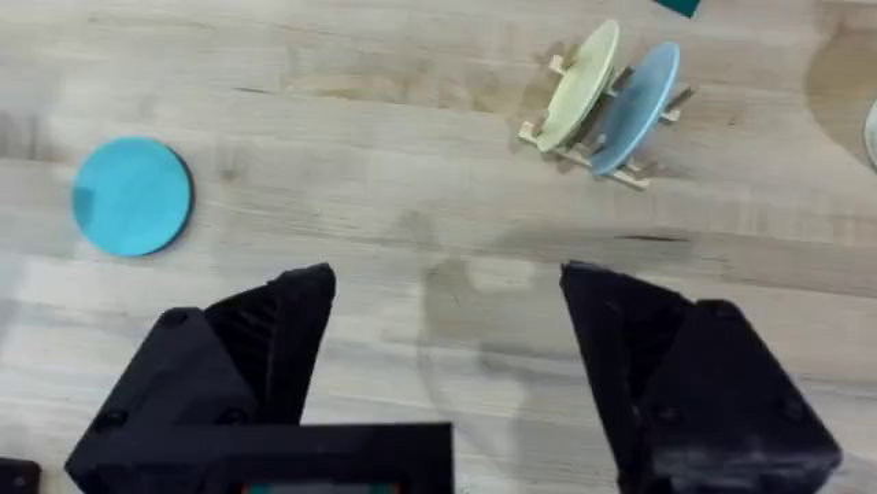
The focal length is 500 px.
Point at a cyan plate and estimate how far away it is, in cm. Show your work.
Position in the image: (132, 185)
Endpoints: (73, 196), (191, 196)
Span in pixels = 191 - 73 = 118 px
Actual span ≈ 11.8 cm
Depth = focal length × actual span / span in pixels = 500 × 11.8 / 118 = 50.0 cm
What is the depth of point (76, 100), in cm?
49.4
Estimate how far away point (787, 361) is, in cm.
45.8
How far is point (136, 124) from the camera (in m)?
0.491
